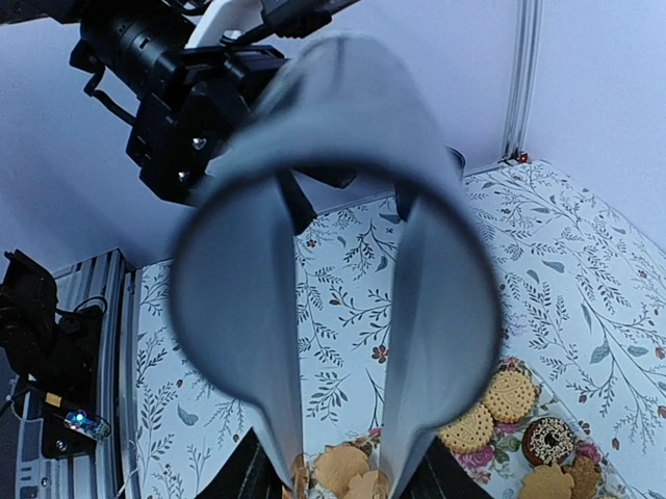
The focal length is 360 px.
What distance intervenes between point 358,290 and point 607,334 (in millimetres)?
288

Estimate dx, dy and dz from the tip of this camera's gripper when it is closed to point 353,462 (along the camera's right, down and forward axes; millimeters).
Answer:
(12, 106, 137)

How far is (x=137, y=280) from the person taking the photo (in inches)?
16.87

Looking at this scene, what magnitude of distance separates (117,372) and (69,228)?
241mm

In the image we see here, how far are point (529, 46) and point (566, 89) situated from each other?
0.099 m

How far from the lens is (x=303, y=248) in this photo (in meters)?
0.444

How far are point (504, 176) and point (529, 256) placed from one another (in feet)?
0.647

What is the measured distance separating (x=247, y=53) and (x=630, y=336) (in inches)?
17.40

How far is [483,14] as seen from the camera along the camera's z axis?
1.462 feet

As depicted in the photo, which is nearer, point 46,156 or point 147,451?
point 147,451

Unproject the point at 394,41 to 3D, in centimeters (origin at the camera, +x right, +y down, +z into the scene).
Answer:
(8.5, -29.1, 43.6)

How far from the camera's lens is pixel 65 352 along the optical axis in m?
0.277

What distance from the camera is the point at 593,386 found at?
260 millimetres

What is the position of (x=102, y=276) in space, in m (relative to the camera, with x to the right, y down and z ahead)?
(-0.335, 0.040, 0.435)

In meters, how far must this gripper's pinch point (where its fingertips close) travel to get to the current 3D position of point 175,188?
0.129

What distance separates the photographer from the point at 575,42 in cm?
40.7

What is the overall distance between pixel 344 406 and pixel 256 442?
0.760ft

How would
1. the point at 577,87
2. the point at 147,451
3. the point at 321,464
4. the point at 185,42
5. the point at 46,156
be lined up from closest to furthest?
the point at 185,42
the point at 321,464
the point at 147,451
the point at 46,156
the point at 577,87

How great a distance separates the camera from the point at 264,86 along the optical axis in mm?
169

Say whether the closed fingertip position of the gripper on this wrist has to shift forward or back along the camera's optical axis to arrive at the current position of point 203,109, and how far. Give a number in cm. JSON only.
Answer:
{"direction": "forward", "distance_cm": 3.9}

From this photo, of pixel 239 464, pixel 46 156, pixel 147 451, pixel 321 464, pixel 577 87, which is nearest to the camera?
pixel 239 464

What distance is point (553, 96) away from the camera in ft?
1.639

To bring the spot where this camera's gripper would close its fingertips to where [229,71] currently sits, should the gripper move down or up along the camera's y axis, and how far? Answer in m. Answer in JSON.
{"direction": "up", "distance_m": 0.137}

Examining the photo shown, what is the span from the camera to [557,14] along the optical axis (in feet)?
1.351

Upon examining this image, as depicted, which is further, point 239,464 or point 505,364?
point 505,364

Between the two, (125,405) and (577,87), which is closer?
(125,405)

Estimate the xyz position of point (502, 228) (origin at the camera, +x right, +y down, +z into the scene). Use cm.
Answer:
(22.6, -2.7, 44.3)
